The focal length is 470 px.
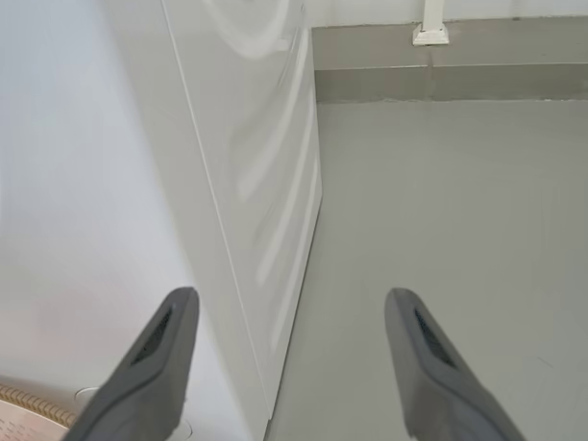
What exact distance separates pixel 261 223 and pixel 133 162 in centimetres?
18.8

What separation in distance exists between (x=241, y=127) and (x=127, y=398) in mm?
266

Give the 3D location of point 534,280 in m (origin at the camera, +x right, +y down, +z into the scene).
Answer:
(0.292, 0.073, 0.584)

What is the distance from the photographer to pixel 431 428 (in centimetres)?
7.8

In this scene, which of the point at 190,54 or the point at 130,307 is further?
the point at 130,307

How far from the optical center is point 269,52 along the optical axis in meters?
0.386

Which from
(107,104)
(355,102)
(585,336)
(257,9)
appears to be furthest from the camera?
(355,102)

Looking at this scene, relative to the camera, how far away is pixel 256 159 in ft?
1.179

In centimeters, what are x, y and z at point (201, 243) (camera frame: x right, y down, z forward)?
(-5.3, 1.3, 26.1)

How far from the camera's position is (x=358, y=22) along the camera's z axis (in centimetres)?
101.9

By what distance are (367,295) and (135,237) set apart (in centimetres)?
40.0

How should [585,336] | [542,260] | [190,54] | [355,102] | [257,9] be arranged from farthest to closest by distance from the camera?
[355,102] > [542,260] > [585,336] > [257,9] > [190,54]

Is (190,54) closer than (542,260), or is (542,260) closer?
(190,54)

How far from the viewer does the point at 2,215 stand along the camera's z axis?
24.3cm

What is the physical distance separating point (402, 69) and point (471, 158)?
0.234m

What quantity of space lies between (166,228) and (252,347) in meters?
0.177

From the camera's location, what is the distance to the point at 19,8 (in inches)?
6.47

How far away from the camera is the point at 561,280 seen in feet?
1.902

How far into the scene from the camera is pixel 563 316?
1.772 ft

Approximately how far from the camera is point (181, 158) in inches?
9.11

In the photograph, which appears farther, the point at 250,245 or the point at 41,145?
the point at 250,245

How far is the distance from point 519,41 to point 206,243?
3.093 feet

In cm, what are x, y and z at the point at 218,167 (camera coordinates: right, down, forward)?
(-4.7, -3.2, 28.1)
